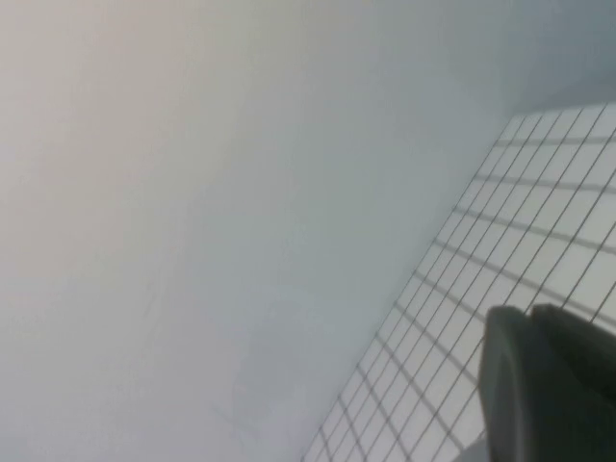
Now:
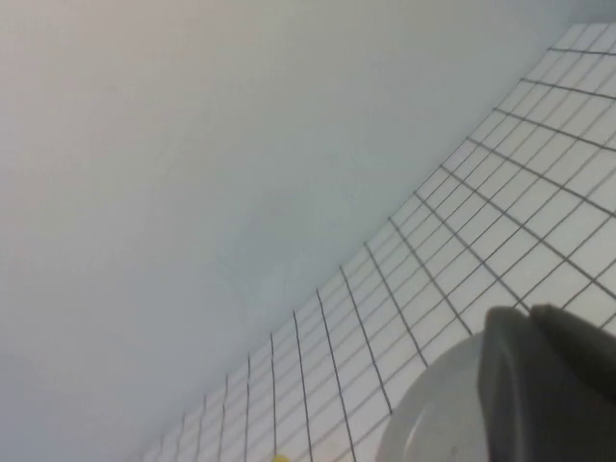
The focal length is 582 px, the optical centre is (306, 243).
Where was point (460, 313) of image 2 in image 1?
[453, 418]
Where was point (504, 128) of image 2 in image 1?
[464, 227]
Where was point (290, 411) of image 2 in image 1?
out of view
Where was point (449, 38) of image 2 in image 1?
[394, 157]
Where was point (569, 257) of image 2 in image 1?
hidden
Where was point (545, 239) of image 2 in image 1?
hidden
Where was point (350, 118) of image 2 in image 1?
[320, 243]
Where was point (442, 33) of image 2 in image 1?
[387, 154]
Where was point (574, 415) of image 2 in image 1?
on the gripper
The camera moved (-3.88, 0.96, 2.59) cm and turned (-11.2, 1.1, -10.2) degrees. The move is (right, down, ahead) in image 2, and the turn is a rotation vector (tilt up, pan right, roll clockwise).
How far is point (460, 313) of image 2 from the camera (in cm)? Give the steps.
In image 1: (453, 418)
Lens distortion: small
Without the rotation = (453, 418) rotated by (11.2, -1.1, 10.2) degrees = (413, 320)
Parallax in x = 413 - 460 = -47 px
Pixels from centre = 413 - 306 = 107 px
Depth = (focal length * move right - pixels from centre * move ahead) / parallax = (582 * (-3.88) - 107 * 2.59) / (-47) = (-2258.16 - 277.13) / (-47) = -2535.29 / (-47) = 53.9 cm
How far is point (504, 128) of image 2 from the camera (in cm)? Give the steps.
In image 1: (464, 227)
Lens distortion: small
Without the rotation = (464, 227) rotated by (11.2, -1.1, 10.2) degrees = (466, 140)
Parallax in x = 466 - 504 = -38 px
Pixels from centre = 466 - 306 = 160 px
Depth = (focal length * move right - pixels from centre * move ahead) / parallax = (582 * (-3.88) - 160 * 2.59) / (-38) = (-2258.16 - 414.4) / (-38) = -2672.56 / (-38) = 70.3 cm
